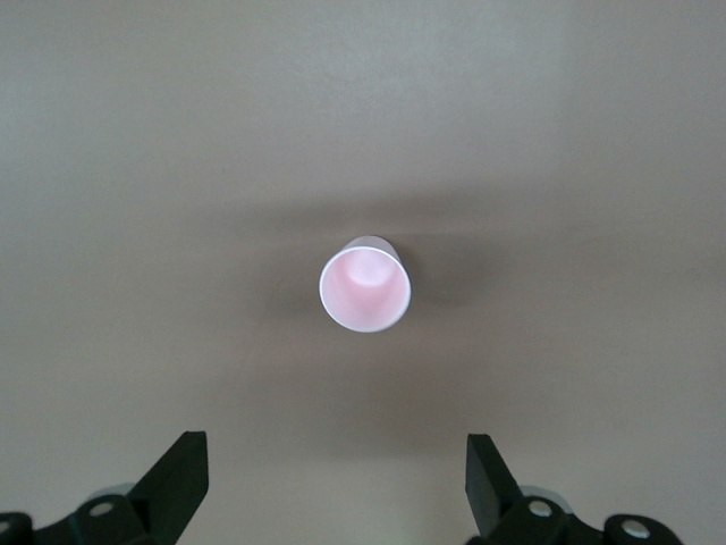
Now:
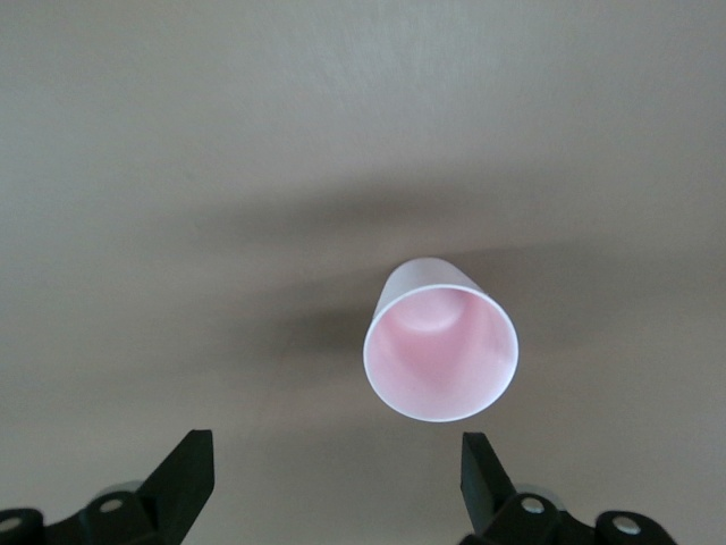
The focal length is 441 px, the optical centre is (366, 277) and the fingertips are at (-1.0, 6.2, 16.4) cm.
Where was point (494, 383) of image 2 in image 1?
[393, 311]
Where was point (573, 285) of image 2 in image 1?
[466, 263]
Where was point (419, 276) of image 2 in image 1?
[359, 243]
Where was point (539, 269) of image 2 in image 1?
[445, 250]
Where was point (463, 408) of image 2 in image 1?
[374, 325]
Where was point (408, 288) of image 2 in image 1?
[349, 248]
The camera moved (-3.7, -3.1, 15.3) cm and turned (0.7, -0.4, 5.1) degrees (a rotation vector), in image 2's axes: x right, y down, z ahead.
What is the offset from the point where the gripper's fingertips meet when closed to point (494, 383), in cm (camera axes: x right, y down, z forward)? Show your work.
Match in image 1: (393, 311)
Lens distortion: small
With the camera's turn undone = (393, 311) rotated by (-0.7, 0.4, -5.1) degrees = (399, 314)
Disparity in x = 399 - 494 = -95 px
Pixels from centre = 399 - 366 = 33 px
Depth = (focal length · move right - pixels from centre · move ahead) / disparity = (441 · (-3.7) - 33 · 15.3) / (-95) = (-1631.7 - 504.9) / (-95) = -2136.6 / (-95) = 22.5 cm
Right of the camera = (x - centre x) · depth / focal length = (494 - 366) · 22.5 / 441 = 6.5 cm
Down from the camera = (y - centre y) · depth / focal length = (383 - 277) · 22.5 / 441 = 5.4 cm
Offset = (right, down, depth) - fingertips = (6.5, 5.4, 22.5) - (-1.0, 6.2, 16.4) = (7.5, -0.8, 6.1) cm
Would the fingertips close on that exact spot? no
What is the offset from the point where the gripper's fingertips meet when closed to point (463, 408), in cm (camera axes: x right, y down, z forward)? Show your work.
Match in image 1: (374, 325)
Lens distortion: small
With the camera's turn undone = (374, 325) rotated by (-0.7, 0.4, -5.1) degrees = (382, 329)
Disparity in x = 382 - 463 = -81 px
Pixels from centre = 382 - 366 = 16 px
Depth = (focal length · move right - pixels from centre · move ahead) / disparity = (441 · (-3.7) - 16 · 15.3) / (-81) = (-1631.7 - 244.8) / (-81) = -1876.5 / (-81) = 23.2 cm
Right of the camera = (x - centre x) · depth / focal length = (463 - 366) · 23.2 / 441 = 5.1 cm
Down from the camera = (y - centre y) · depth / focal length = (408 - 277) · 23.2 / 441 = 6.9 cm
Offset = (right, down, depth) - fingertips = (5.1, 6.9, 23.2) - (-1.0, 6.2, 16.4) = (6.1, 0.7, 6.8) cm
Would the fingertips close on that exact spot? no
